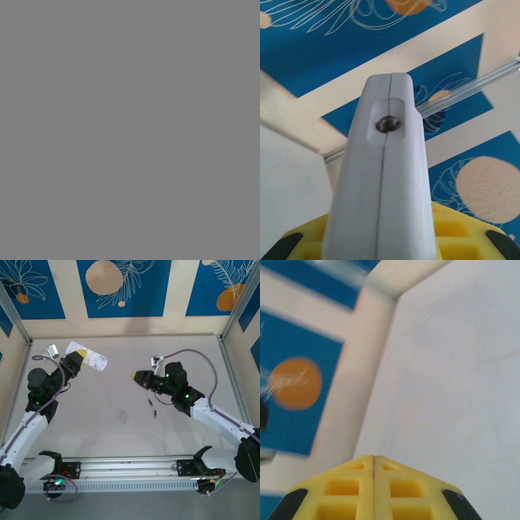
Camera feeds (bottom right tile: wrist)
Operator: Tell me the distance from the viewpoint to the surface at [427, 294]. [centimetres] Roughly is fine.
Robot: It's 61 centimetres away.
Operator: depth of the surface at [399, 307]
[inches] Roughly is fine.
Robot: Roughly 29 inches.
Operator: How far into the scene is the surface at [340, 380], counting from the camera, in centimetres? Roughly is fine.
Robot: It's about 73 centimetres away.
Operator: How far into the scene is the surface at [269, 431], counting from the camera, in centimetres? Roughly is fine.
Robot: Roughly 62 centimetres from the viewpoint.
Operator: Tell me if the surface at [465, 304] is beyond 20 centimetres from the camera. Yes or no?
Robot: Yes.
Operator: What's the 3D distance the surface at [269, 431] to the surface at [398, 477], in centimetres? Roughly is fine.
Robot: Close to 67 centimetres.
